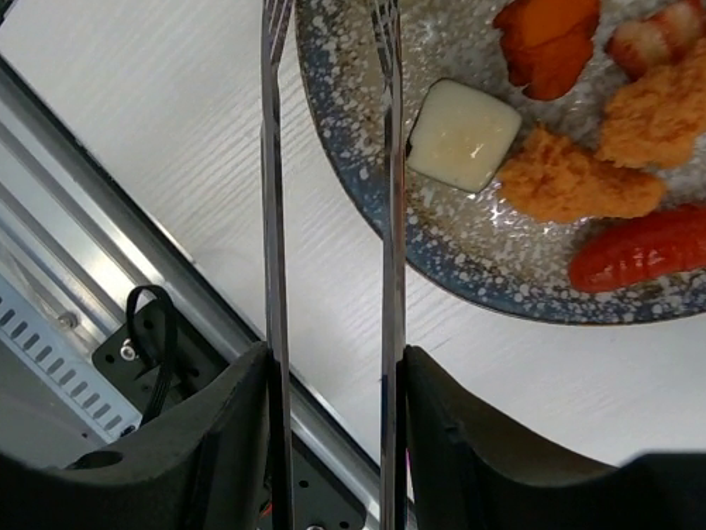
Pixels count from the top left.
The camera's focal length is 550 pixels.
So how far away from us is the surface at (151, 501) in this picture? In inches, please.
2.1 inches.
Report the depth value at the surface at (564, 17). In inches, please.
8.5 inches.
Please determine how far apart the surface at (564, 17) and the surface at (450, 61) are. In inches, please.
2.1 inches.
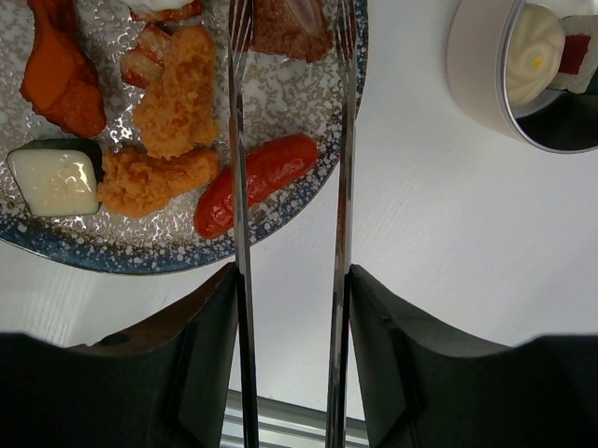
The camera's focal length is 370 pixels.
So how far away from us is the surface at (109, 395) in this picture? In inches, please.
2.0 inches.
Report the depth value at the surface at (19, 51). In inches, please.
7.6 inches.
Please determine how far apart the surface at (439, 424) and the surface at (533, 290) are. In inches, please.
13.6 inches.
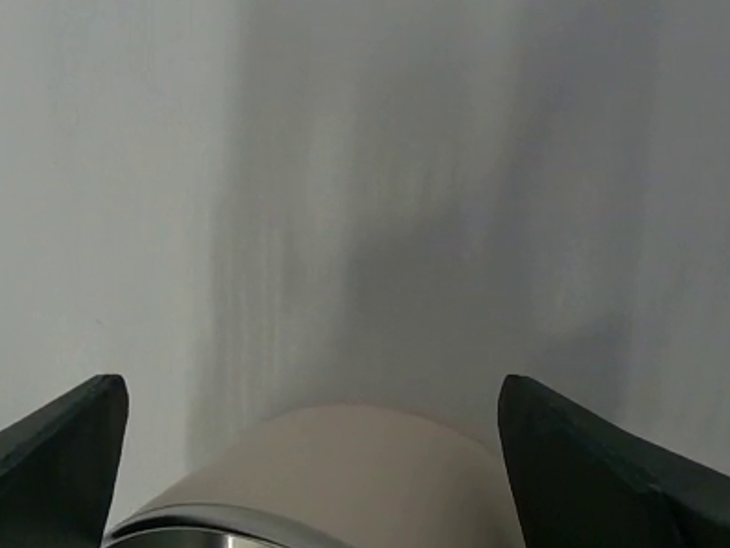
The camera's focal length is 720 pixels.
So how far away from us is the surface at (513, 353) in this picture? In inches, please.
6.2 inches.
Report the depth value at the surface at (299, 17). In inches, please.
6.4 inches.
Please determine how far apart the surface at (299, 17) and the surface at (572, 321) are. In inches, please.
3.5 inches.
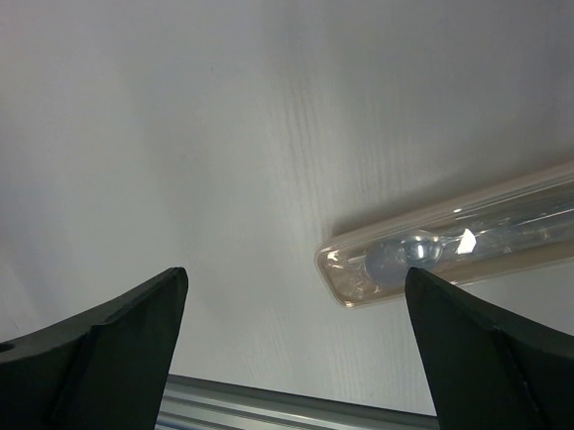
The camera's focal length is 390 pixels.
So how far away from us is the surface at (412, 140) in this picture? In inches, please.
8.8 inches.
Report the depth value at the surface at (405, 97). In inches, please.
8.5 inches.
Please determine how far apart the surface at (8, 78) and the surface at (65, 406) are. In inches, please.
13.7 inches.
